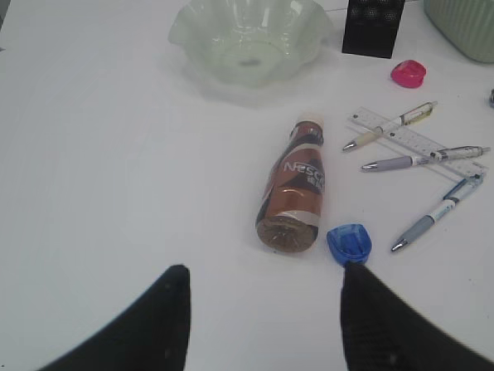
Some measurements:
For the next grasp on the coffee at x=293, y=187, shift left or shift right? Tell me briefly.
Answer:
Easy: right.
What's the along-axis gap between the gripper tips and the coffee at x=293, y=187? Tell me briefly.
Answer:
248 mm.
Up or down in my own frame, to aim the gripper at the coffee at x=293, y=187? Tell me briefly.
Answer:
Go down.
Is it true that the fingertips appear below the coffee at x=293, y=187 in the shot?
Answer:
Yes.
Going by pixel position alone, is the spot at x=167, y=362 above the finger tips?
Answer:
No.
